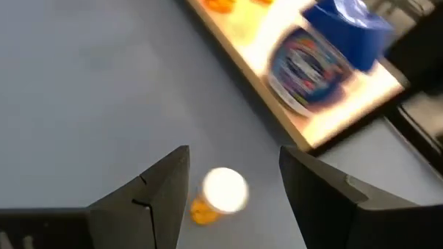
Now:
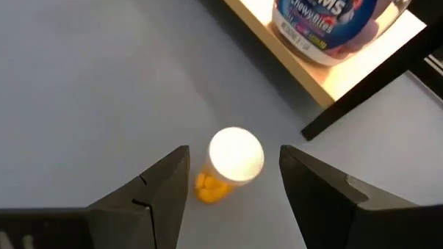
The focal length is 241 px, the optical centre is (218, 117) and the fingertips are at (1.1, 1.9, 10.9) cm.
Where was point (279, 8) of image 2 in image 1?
[271, 68]
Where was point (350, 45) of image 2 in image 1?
[325, 103]
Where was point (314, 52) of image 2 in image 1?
[297, 106]
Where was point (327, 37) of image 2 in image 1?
[307, 96]
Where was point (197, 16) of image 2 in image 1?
[204, 61]
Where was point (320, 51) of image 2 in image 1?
[302, 106]
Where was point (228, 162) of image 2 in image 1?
[219, 196]
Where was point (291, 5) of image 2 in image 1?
[281, 68]
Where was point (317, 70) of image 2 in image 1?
[299, 119]
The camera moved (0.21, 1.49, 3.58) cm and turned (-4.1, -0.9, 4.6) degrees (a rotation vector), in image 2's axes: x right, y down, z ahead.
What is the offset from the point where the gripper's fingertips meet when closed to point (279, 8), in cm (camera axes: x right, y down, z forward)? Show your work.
Same point in image 1: (271, 68)
Lens distortion: small
Corrected for the turn = (271, 68) rotated by (4.1, 0.9, -4.6) degrees = (271, 45)
Parallax in y = 45 - 8 = 37 px
Pixels from centre = 45 - 117 = -72 px
Depth = (focal length * move down - pixels from centre * move ahead) / parallax = (241 * 1.49 - (-72) * 3.58) / 37 = (359.09 - (-257.76)) / 37 = 616.85 / 37 = 16.7 cm
Right of the camera = (x - centre x) * depth / focal length = (279 - 218) * 16.7 / 241 = 4.2 cm
Down from the camera = (y - centre y) * depth / focal length = (8 - 117) * 16.7 / 241 = -7.6 cm
From the fingertips = (right, down, depth) - fingertips = (4.2, -7.6, 16.7) - (1.1, 1.9, 10.9) = (3.1, -9.5, 5.8) cm
Between the fingers? no
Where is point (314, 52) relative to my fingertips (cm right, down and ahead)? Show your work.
Same point in image 1: (297, 106)
Lens distortion: small
Corrected for the turn = (297, 106) rotated by (4.1, 0.9, -4.6) degrees = (300, 82)
Parallax in y = 82 - 52 = 30 px
Pixels from centre = 82 - 117 = -35 px
Depth = (focal length * move down - pixels from centre * move ahead) / parallax = (241 * 1.49 - (-35) * 3.58) / 30 = (359.09 - (-125.3)) / 30 = 484.39 / 30 = 16.1 cm
Right of the camera = (x - centre x) * depth / focal length = (314 - 218) * 16.1 / 241 = 6.4 cm
Down from the camera = (y - centre y) * depth / focal length = (52 - 117) * 16.1 / 241 = -4.3 cm
From the fingertips = (right, down, depth) - fingertips = (6.4, -4.3, 16.1) - (1.1, 1.9, 10.9) = (5.3, -6.2, 5.2) cm
Between the fingers? no
